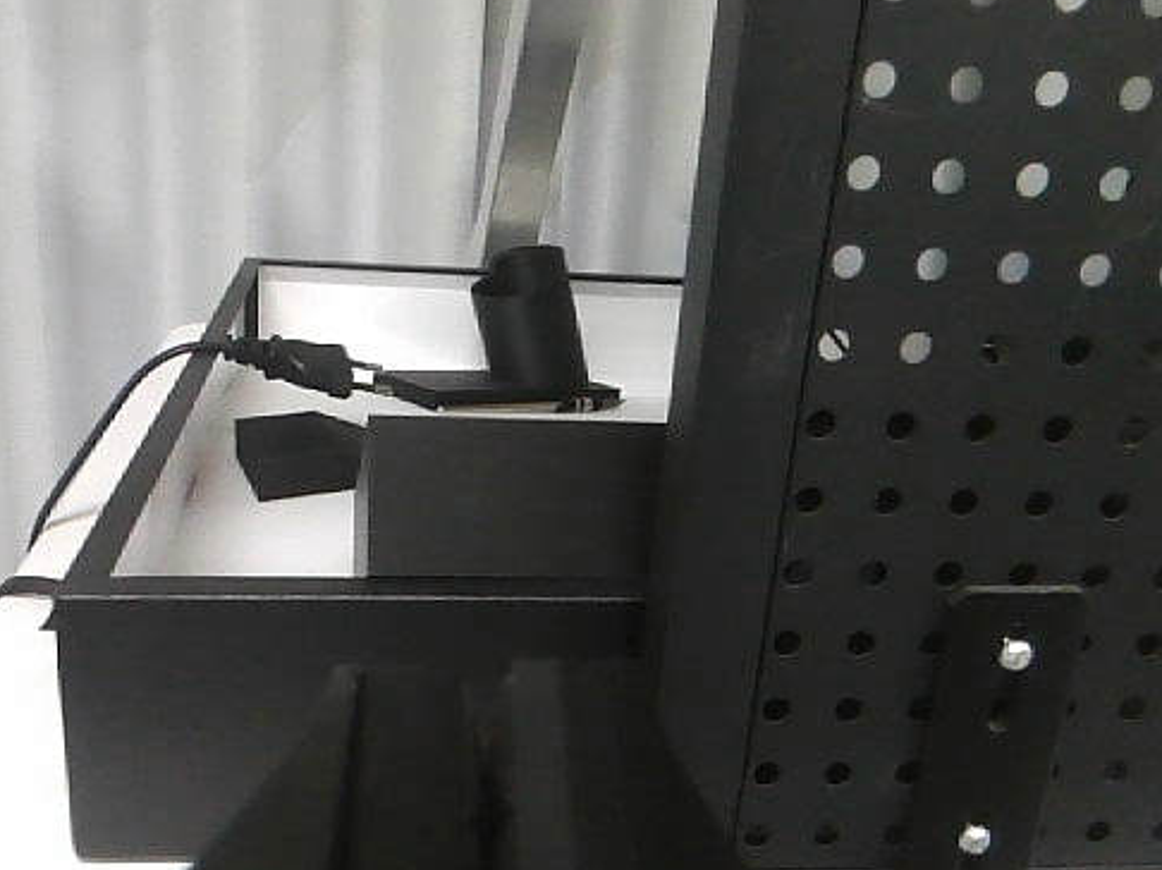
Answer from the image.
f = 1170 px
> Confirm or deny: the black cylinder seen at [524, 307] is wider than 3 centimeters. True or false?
true
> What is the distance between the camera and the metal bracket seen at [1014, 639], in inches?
around 9.6 inches
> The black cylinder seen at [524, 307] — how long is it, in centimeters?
around 7.5 centimeters
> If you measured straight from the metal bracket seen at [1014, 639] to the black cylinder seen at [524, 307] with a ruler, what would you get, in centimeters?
around 38.5 centimeters
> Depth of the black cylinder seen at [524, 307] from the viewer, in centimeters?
around 60.1 centimeters
